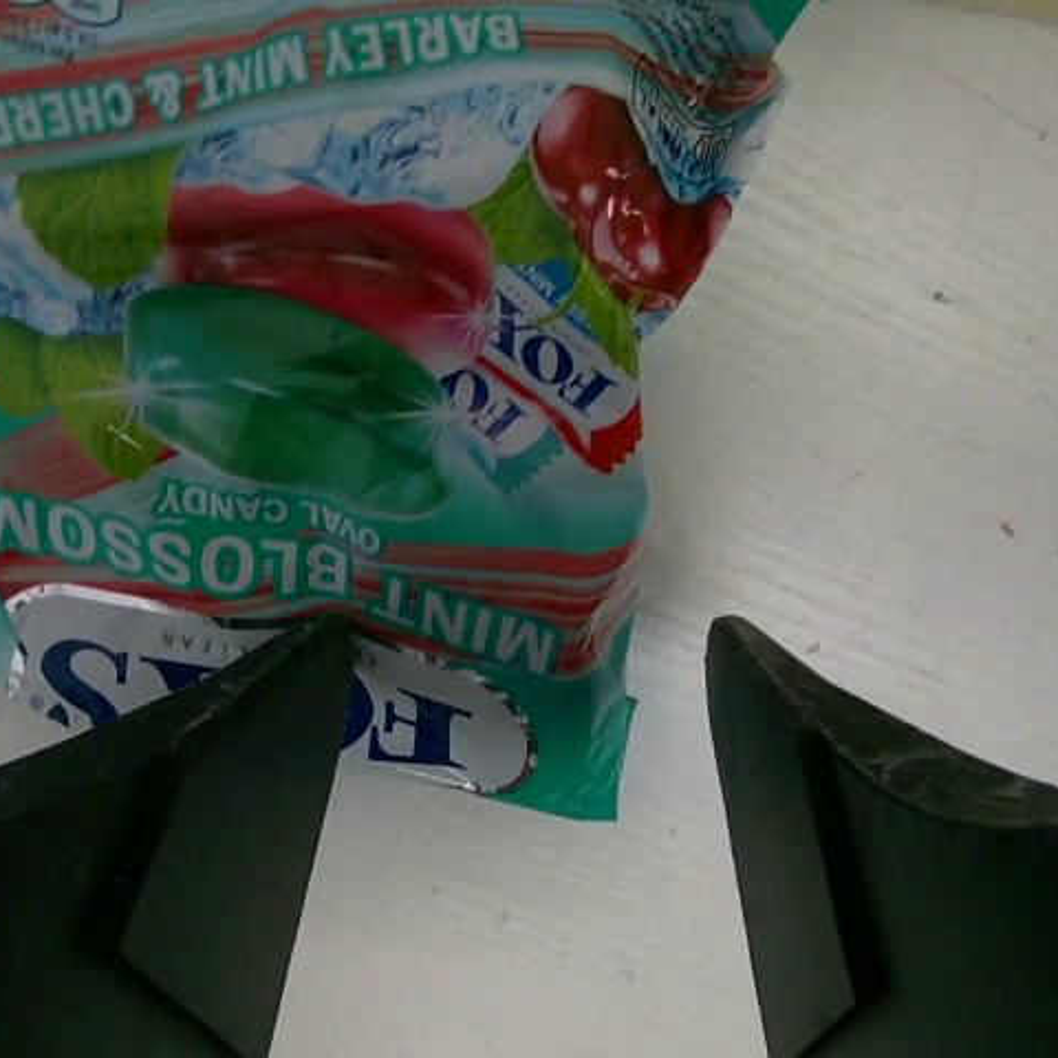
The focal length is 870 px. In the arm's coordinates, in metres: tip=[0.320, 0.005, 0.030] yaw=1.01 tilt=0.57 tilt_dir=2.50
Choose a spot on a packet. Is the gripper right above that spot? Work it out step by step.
Packet: at (267, 303)
Going straight down, the gripper lands at: (525, 634)
Error right in the picture ≈ -0.034 m
Error up in the picture ≈ 0.056 m
Picture right, in the arm's axes = (cos(yaw), sin(yaw)) = (cos(1.01), sin(1.01)) = (0.532, 0.847)
Picture up, in the arm's axes = (-sin(yaw), cos(yaw)) = (-0.847, 0.532)
Move = error right × picture right + error up × picture up = -0.034 × (0.532, 0.847) + 0.056 × (-0.847, 0.532) = (-0.066, 0.001) m
New position = tip + move = (0.320, 0.005) + (-0.066, 0.001) = (0.254, 0.006) m
Distance to move = √((-0.066)² + 0.001²) = 0.066 m
Lined up (within 0.02 m)? 0.066 ≥ 0.02, so no
